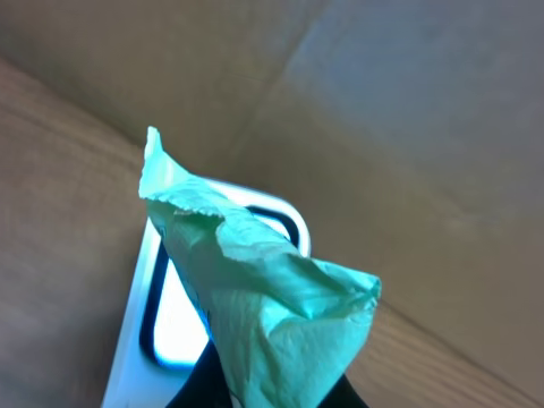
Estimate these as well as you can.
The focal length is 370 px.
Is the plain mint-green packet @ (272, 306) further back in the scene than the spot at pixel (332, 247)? No.
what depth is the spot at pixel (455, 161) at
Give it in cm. Roughly 20.0 centimetres.
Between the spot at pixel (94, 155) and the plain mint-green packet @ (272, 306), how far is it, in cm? Roughly 23.9 centimetres.
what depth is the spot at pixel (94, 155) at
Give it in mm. Roughly 266 millimetres.
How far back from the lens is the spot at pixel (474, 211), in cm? Roughly 21.7 centimetres.
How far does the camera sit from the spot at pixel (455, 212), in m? Roughly 0.224 metres.
